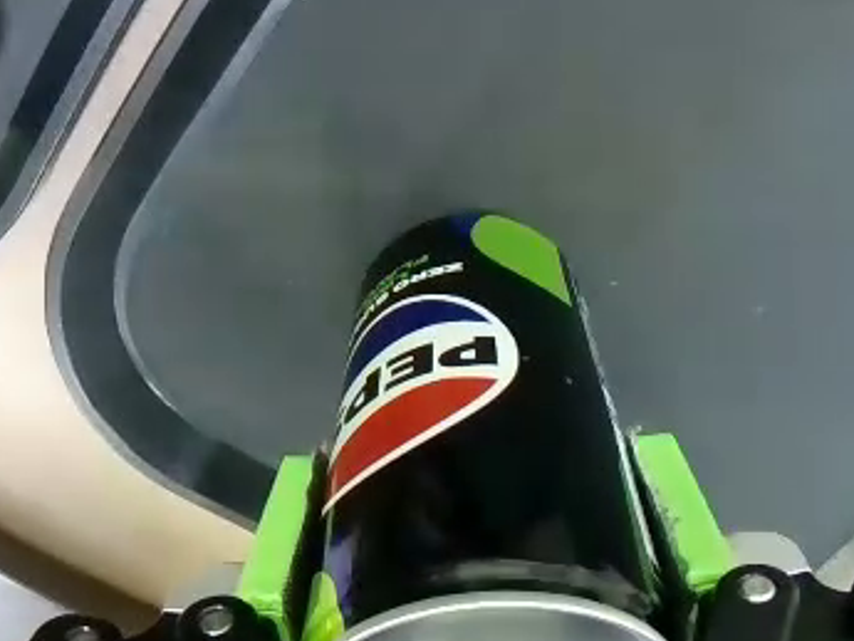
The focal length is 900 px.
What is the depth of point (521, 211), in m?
0.206
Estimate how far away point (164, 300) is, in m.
0.210
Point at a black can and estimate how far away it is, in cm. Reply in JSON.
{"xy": [486, 585], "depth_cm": 9.4}
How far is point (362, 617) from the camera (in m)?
0.095
